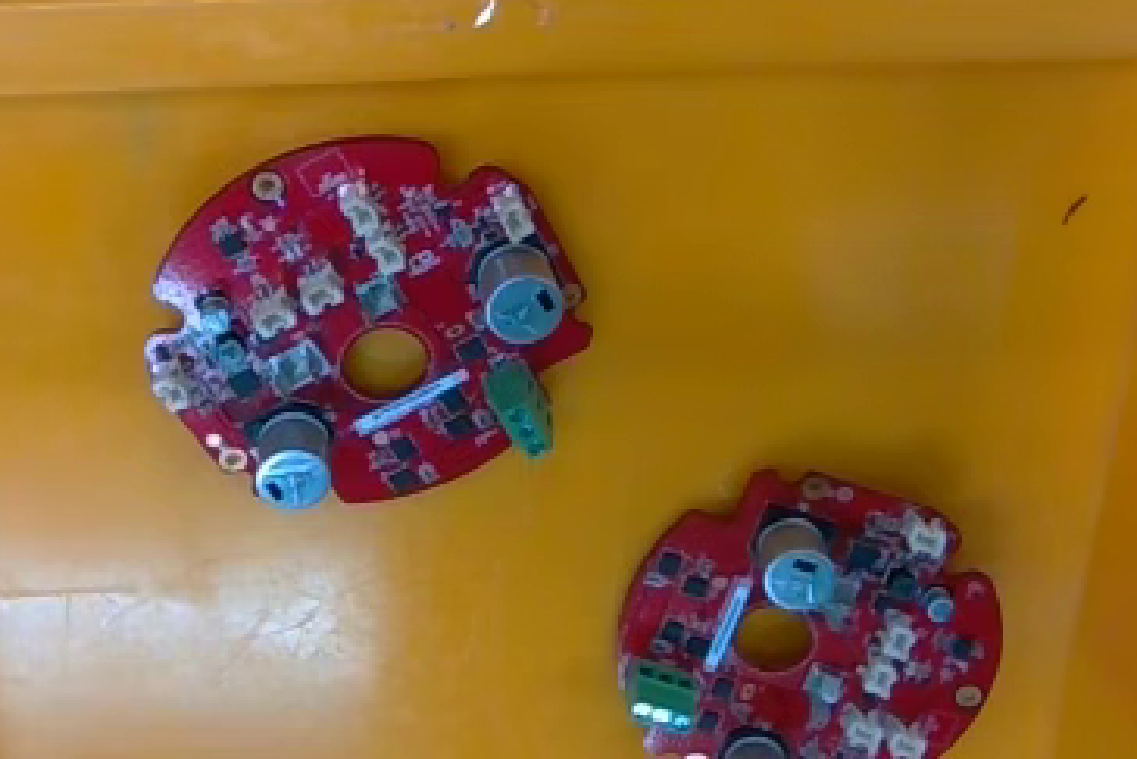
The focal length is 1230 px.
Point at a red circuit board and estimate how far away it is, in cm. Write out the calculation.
Position in the image: (898, 657)
Edges: (623, 615), (1000, 640)
Size in pixels = sqrt((1000 - 623)^2 + (640 - 615)^2) = 378 px
True size: about 9.0 cm
Depth = focal length * true size / size in pixels = 1230 * 9.0 / 378 = 29.3 cm
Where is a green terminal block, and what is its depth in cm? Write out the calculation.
Position in the image: (516, 401)
Edges: (498, 363), (544, 455)
Size in pixels = sqrt((544 - 498)^2 + (455 - 363)^2) = 103 px
True size: about 2.3 cm
Depth = focal length * true size / size in pixels = 1230 * 2.3 / 103 = 27.5 cm
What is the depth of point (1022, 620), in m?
0.310
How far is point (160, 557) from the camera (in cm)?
29.5
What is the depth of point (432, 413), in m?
0.278
